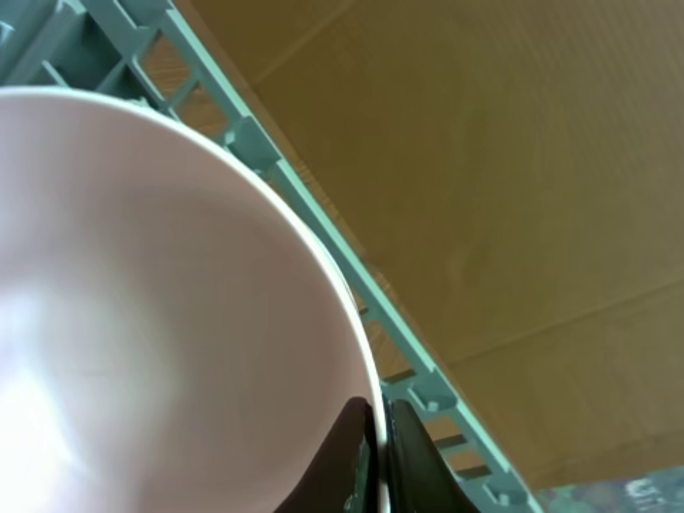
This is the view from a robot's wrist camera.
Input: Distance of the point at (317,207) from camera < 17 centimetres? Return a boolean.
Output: False
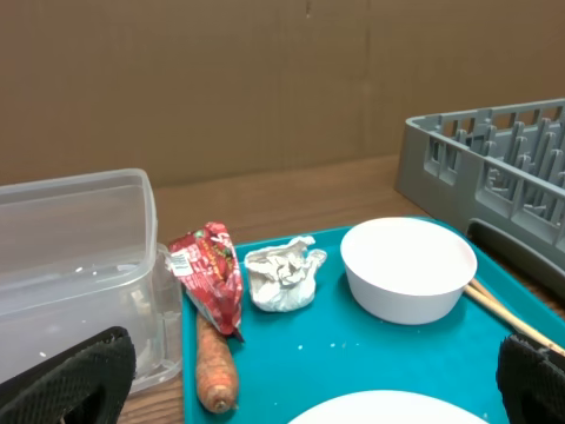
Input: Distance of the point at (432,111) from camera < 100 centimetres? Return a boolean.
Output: True
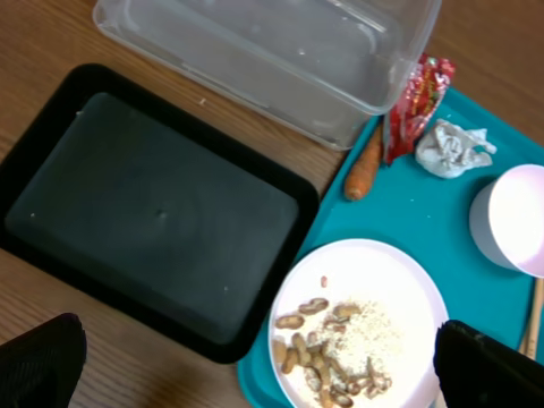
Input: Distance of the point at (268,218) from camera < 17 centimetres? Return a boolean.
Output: False
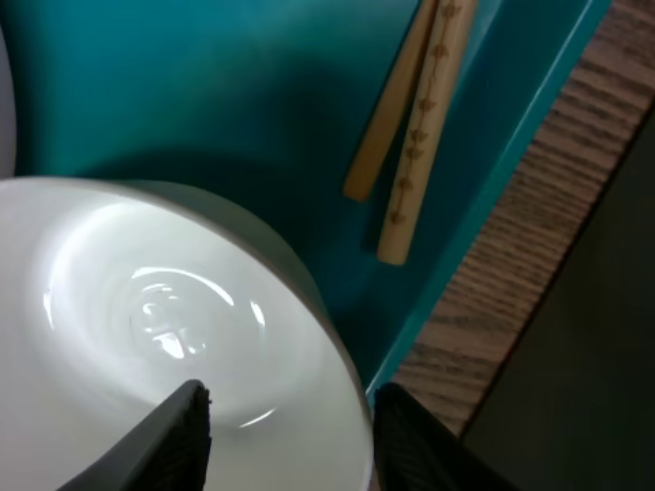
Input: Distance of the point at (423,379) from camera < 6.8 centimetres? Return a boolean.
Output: False
